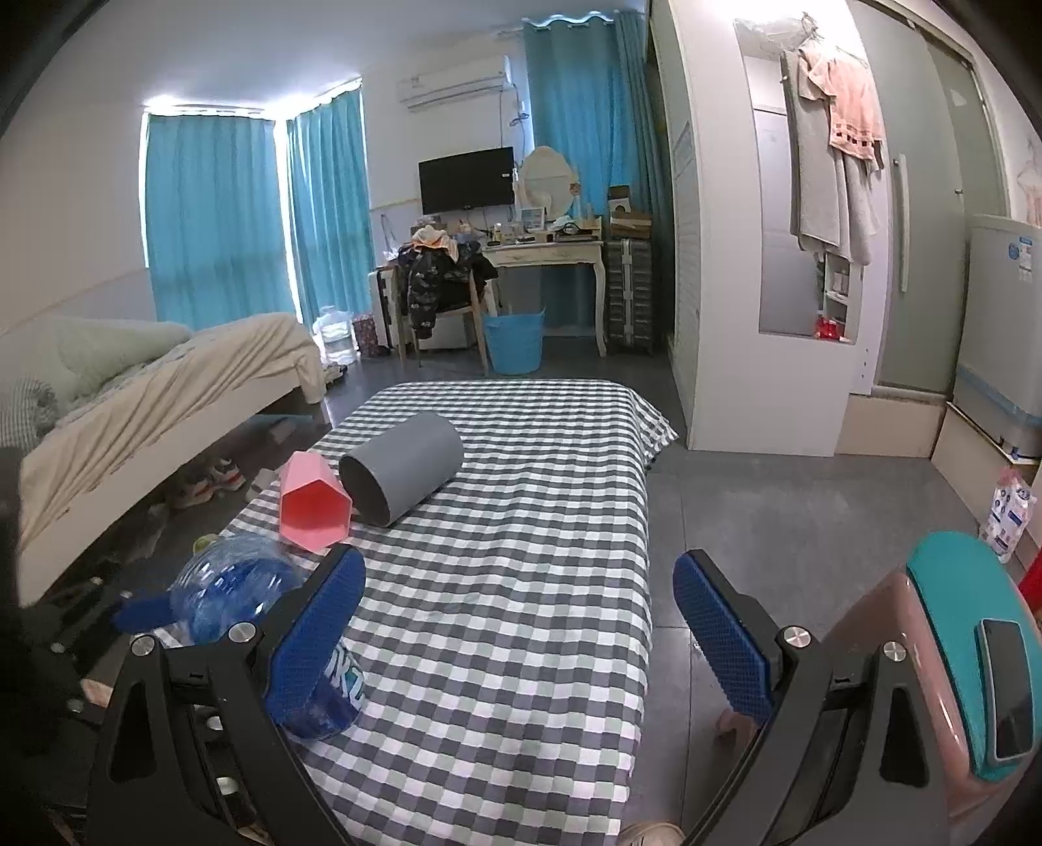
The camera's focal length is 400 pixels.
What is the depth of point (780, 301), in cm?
100.9
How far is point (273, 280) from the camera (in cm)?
289.9
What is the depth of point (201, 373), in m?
1.11
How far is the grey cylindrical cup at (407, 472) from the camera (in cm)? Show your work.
Physical size: about 6.5 cm
Endpoints: (383, 432), (423, 498)
Size in the image = sqrt((423 - 383)^2 + (498 - 432)^2) = 77 px
Depth = focal length * physical size / size in the image = 400 * 6.5 / 77 = 33.8 cm
